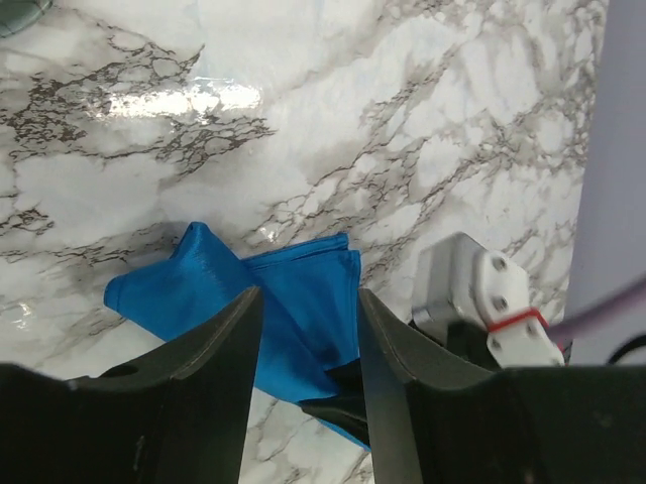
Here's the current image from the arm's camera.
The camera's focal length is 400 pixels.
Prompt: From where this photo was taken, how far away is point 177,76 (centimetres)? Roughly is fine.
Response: 19

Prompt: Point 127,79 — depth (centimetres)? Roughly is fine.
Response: 18

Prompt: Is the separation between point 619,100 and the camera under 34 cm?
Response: no

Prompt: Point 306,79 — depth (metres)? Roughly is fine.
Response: 0.24

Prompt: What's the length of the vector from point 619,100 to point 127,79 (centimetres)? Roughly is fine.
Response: 65

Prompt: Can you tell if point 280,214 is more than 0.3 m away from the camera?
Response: no

